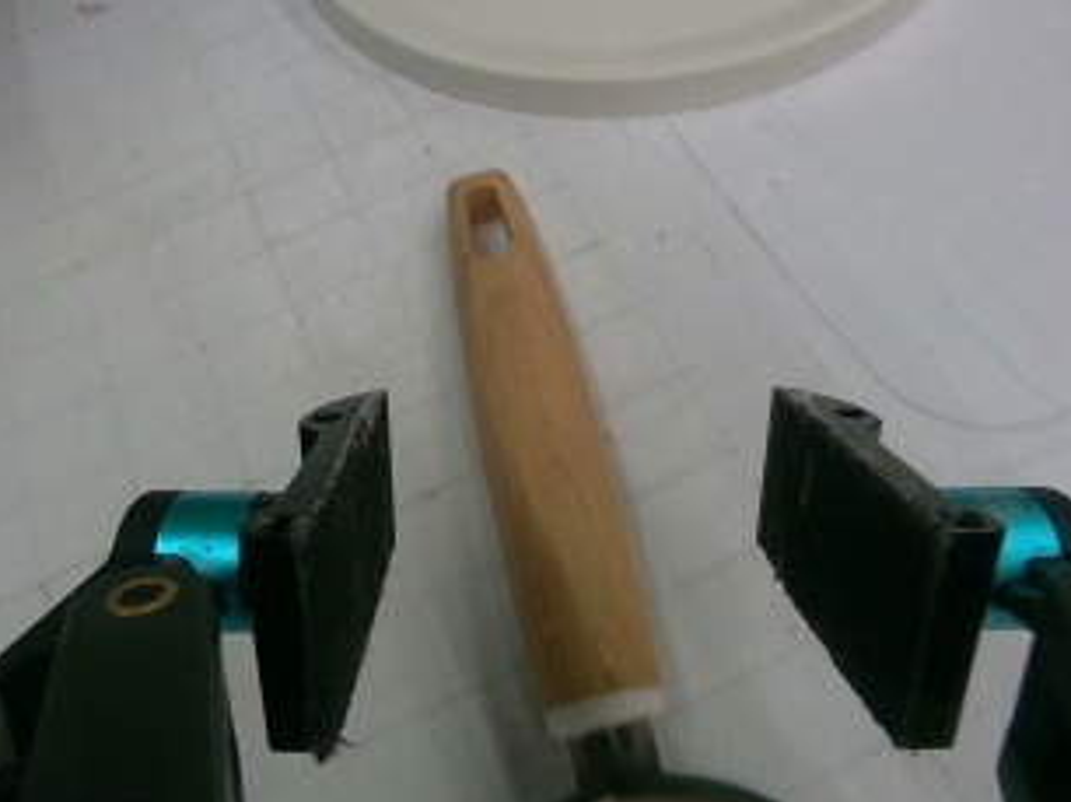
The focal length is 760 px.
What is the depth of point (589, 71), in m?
0.185
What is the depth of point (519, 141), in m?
0.192
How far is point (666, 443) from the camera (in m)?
0.155
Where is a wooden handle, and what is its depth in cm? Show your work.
Pixel: (547, 471)
Opposite edges: (485, 465), (601, 435)
Size in the image = sqrt((601 - 485)**2 + (465 - 435)**2) = 120 px
Real size ~ 2.2 cm
Distance from the camera = focal length * real size / size in the image = 760 * 2.2 / 120 = 13.9 cm
